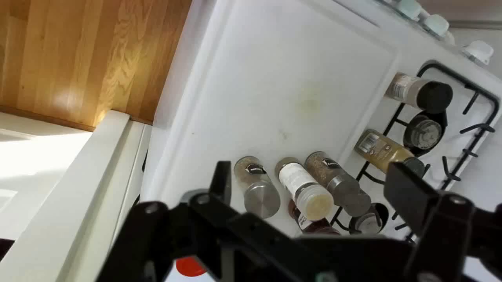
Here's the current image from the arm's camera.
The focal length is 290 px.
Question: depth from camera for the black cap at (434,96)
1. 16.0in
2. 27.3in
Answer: 1

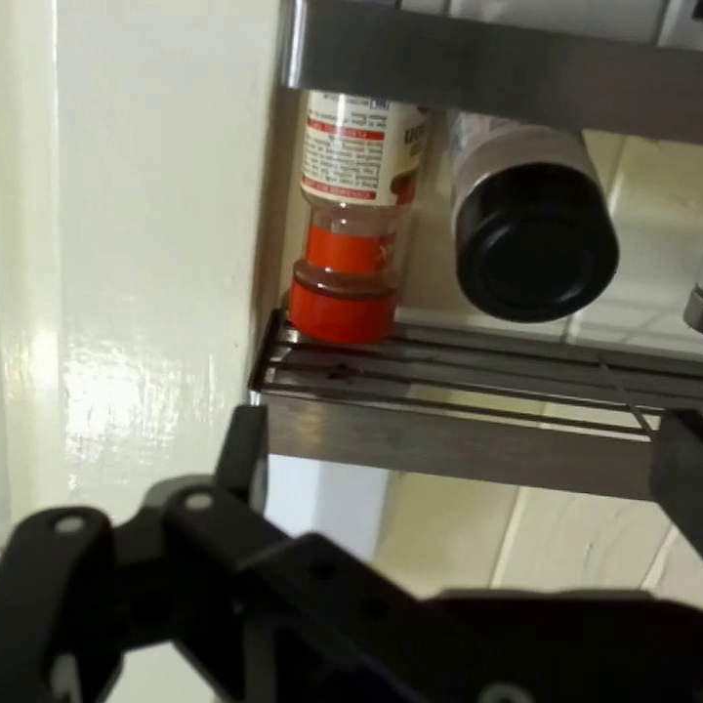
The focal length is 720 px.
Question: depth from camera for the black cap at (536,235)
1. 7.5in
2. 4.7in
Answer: 1

